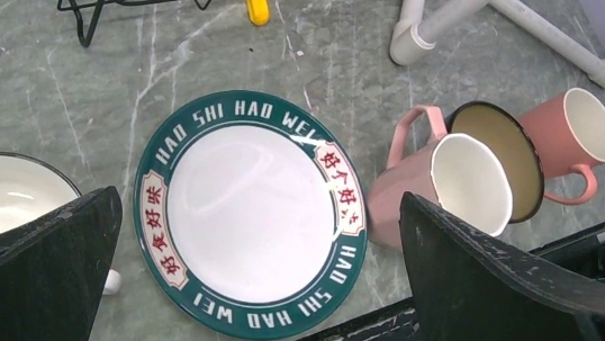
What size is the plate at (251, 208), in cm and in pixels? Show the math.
Real span ~ 19.8 cm
Opposite edges: (250, 91), (250, 338)
Span in pixels = 338 - 91 = 247 px
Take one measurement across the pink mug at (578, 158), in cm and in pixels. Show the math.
Real span ~ 10.6 cm
Opposite edges: (557, 95), (592, 197)
Span in pixels = sqrt((592 - 557)**2 + (197 - 95)**2) = 108 px
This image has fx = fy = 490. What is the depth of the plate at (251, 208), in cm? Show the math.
Distance from the camera = focal length * real span / span in pixels = 490 * 19.8 / 247 = 39.3 cm
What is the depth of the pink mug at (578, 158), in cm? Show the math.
Distance from the camera = focal length * real span / span in pixels = 490 * 10.6 / 108 = 48.1 cm
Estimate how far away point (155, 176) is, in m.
0.364
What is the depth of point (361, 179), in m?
0.468
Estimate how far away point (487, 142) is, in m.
0.498
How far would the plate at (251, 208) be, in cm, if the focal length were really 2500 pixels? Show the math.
Distance from the camera = focal length * real span / span in pixels = 2500 * 19.8 / 247 = 200.4 cm
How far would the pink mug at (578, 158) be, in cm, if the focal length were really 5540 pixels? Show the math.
Distance from the camera = focal length * real span / span in pixels = 5540 * 10.6 / 108 = 543.7 cm
